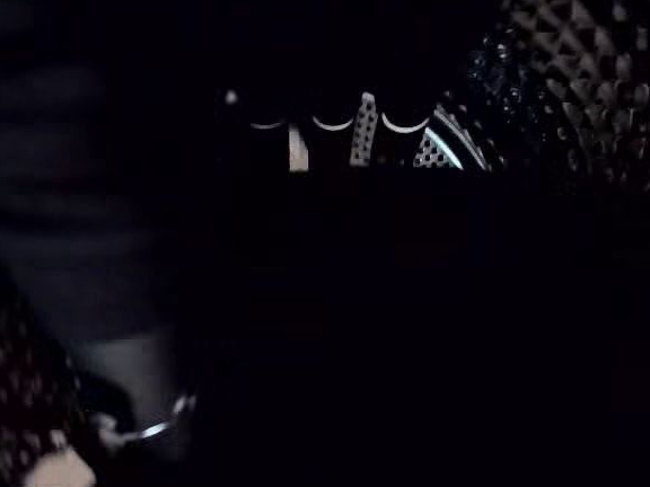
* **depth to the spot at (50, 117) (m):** 0.065
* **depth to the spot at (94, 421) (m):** 0.096
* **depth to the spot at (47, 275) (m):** 0.079
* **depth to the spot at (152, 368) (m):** 0.095
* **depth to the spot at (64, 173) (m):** 0.073
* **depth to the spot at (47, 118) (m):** 0.065
